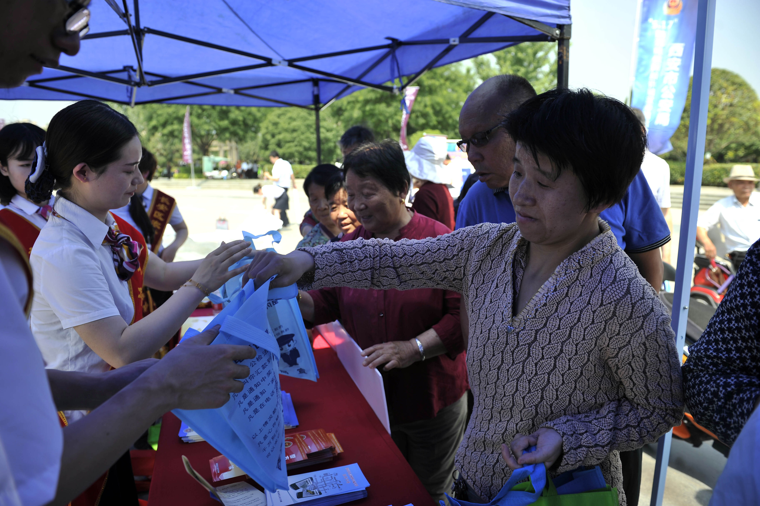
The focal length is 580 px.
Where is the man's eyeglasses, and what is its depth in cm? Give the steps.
Location: (476, 139)
Edges: (459, 148), (502, 125)
Size in the image = √((502 - 459)² + (148 - 125)²) = 49 px
True size ≈ 12.4 cm
Distance = focal length × true size / size in the image = 580 × 12.4 / 49 = 146.8 cm
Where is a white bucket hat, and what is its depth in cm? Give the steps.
Location: (428, 159)
Edges: (428, 135), (428, 180)
Size in the image = 180 - 135 = 45 px
True size ≈ 24.6 cm
Distance = focal length × true size / size in the image = 580 × 24.6 / 45 = 317.1 cm
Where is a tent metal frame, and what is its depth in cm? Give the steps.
Location: (295, 65)
Edges: (26, 84), (569, 46)
Size in the image = √((569 - 26)² + (84 - 46)²) = 544 px
True size ≈ 289.6 cm
Distance = focal length × true size / size in the image = 580 × 289.6 / 544 = 308.8 cm
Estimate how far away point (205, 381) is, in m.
0.854
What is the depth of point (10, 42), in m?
0.721
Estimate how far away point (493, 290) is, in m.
1.091
